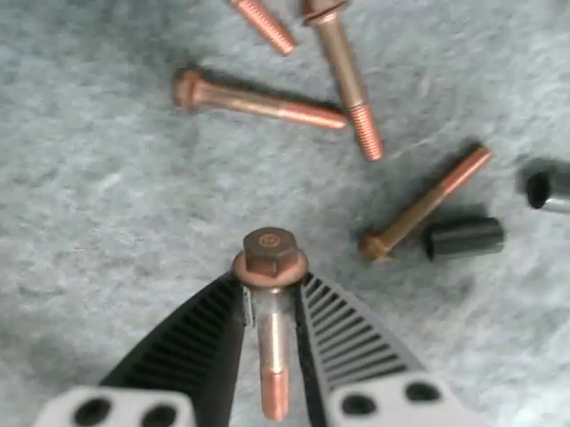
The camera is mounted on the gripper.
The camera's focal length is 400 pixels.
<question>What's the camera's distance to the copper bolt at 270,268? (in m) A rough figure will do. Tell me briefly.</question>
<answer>Around 0.11m.</answer>
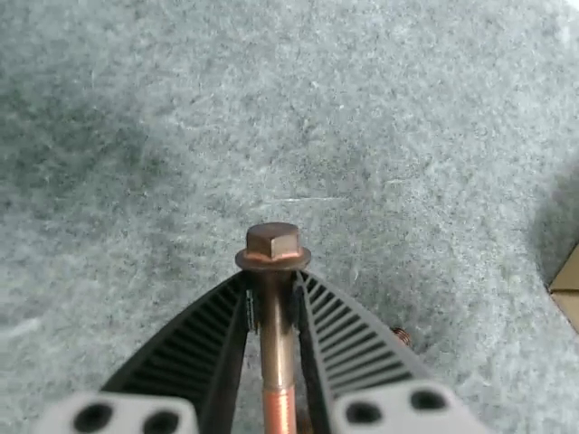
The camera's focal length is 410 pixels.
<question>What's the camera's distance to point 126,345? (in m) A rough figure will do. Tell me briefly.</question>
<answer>Around 0.17m.</answer>
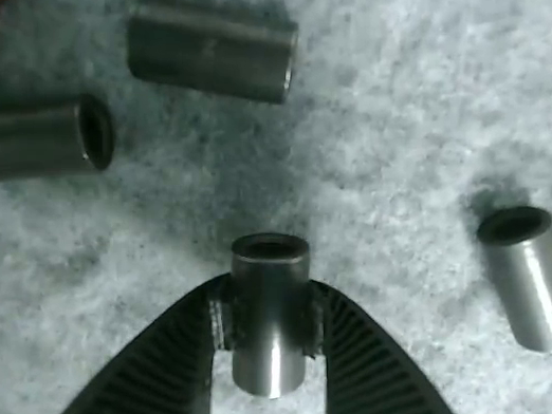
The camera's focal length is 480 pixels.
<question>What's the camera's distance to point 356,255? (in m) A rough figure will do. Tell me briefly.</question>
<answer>Around 0.13m.</answer>
